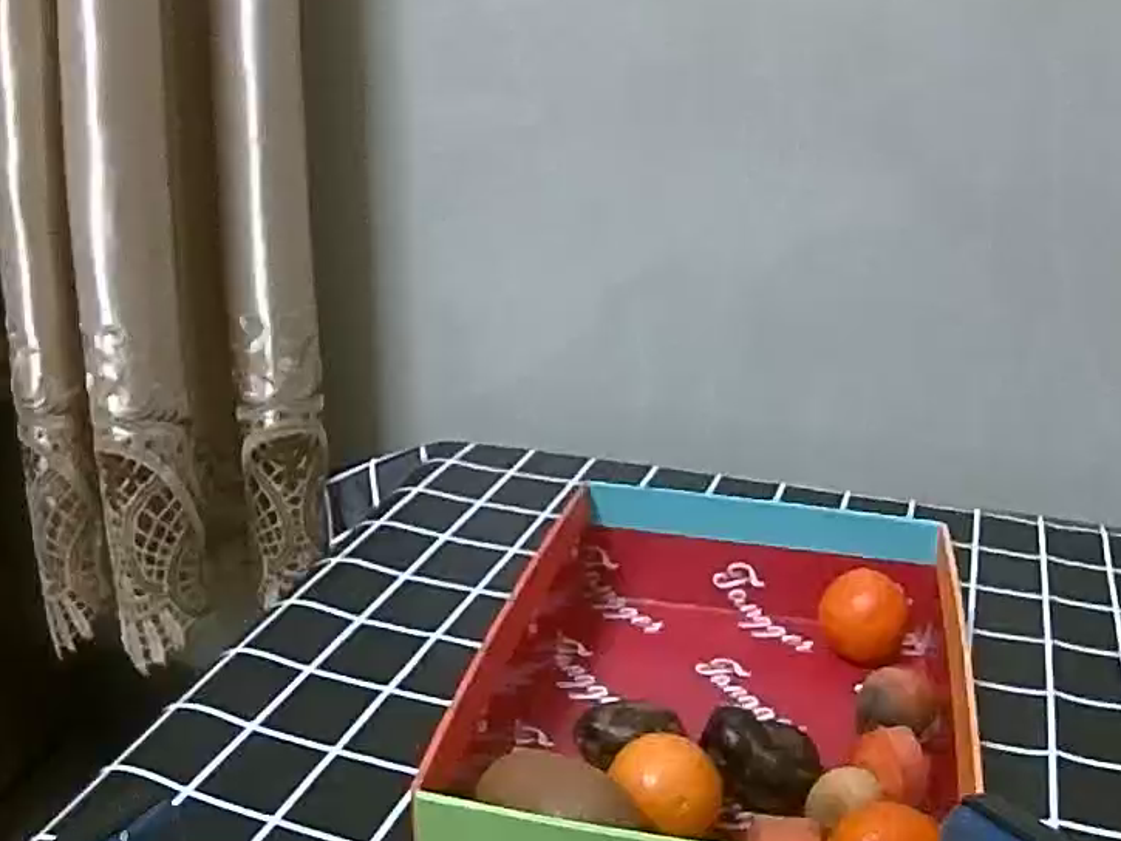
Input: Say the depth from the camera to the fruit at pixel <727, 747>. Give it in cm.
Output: 38.5 cm
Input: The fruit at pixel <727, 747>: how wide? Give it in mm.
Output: 42 mm
